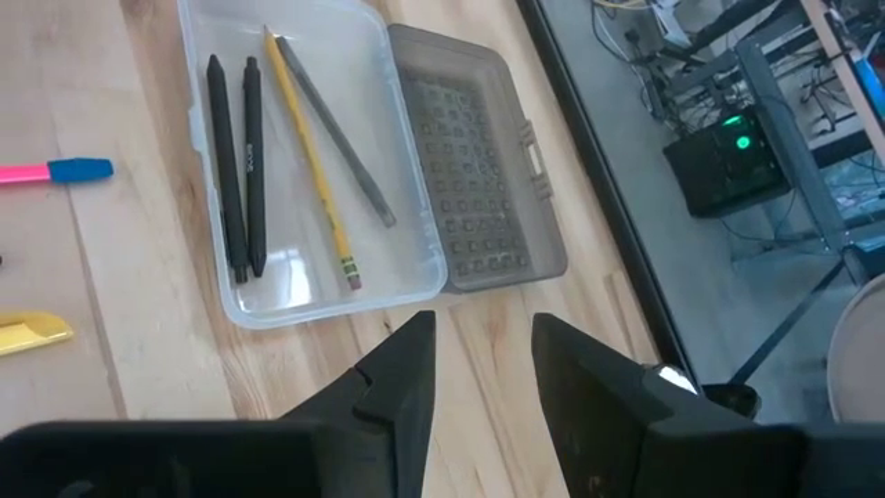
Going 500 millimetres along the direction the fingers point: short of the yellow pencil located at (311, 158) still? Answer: no
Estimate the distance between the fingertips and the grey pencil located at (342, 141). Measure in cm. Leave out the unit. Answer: 23.5
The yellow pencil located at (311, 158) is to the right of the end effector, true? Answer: no
